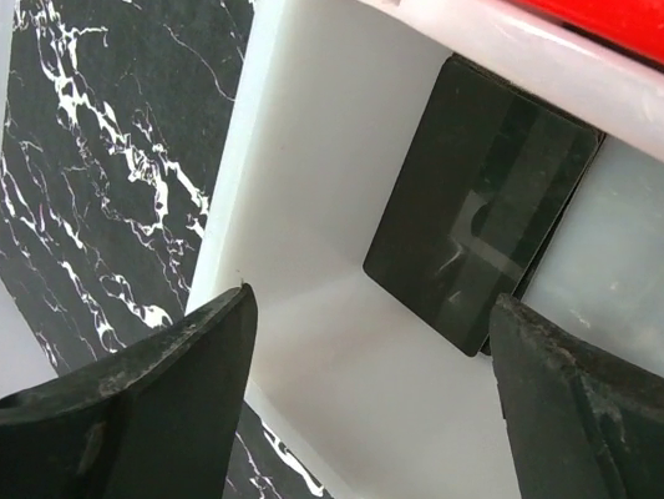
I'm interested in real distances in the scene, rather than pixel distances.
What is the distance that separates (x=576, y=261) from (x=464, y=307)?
0.135 feet

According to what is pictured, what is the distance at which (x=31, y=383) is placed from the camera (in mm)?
494

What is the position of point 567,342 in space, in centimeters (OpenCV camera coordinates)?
(4.7, 1.9, 10.4)

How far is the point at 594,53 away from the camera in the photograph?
0.248 feet

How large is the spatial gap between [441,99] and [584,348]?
99mm

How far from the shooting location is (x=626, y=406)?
0.072 m

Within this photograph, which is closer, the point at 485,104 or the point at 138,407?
the point at 138,407

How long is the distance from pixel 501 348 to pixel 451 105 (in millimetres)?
80

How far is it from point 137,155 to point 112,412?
27.2 centimetres

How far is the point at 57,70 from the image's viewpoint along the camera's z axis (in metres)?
0.369

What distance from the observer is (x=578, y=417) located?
8.3 cm

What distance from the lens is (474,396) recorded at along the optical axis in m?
0.170

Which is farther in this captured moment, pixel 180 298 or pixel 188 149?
pixel 180 298

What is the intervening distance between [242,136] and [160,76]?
0.183 metres

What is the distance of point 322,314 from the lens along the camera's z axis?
181mm

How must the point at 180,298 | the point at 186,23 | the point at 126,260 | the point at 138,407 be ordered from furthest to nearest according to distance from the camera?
the point at 126,260
the point at 180,298
the point at 186,23
the point at 138,407

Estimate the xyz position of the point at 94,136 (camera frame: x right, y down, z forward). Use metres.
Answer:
(-0.150, -0.072, 0.352)

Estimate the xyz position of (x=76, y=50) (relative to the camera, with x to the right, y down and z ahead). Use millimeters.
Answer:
(-158, -124, 346)

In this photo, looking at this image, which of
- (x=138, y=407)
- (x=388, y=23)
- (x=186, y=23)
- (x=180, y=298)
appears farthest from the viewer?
(x=180, y=298)

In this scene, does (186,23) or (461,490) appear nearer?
(461,490)

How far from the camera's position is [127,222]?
1.138 feet

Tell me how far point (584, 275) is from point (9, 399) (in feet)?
0.476

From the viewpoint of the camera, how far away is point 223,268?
151mm
